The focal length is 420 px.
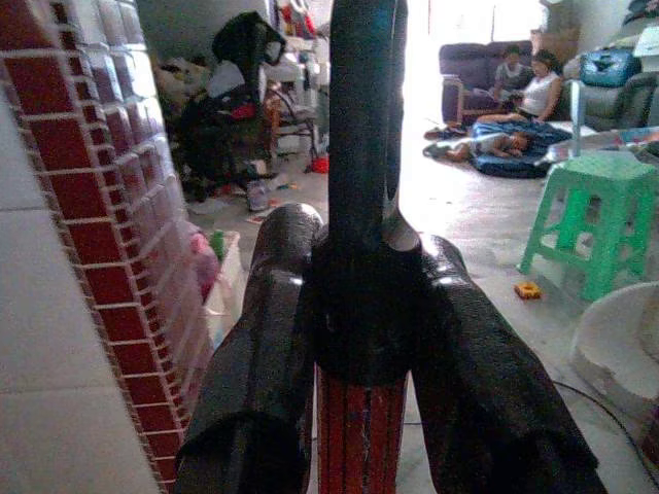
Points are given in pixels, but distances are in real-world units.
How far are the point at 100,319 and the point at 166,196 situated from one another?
0.175 metres

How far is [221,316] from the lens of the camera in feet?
2.943

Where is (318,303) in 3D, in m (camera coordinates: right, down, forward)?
(-0.003, 0.011, 0.080)

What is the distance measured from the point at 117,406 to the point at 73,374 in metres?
0.067

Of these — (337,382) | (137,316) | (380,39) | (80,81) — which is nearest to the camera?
(380,39)

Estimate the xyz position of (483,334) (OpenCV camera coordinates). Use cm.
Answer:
(2.3, 1.4, 6.4)

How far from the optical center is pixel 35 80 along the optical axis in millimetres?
350

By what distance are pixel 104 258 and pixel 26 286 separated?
0.086 m

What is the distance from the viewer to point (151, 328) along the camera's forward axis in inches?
18.69

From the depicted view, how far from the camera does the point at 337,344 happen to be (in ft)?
0.269

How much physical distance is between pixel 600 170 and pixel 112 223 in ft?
4.720

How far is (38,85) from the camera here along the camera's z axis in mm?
352

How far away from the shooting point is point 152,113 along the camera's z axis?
528mm

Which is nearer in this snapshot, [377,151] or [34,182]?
[377,151]

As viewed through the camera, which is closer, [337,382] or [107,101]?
[337,382]

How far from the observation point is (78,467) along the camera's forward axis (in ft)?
1.883

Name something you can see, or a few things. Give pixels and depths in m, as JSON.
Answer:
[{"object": "black end grip", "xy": [360, 114], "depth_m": 0.066}, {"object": "red handle", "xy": [360, 436], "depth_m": 0.093}]

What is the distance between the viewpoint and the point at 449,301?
0.072 meters
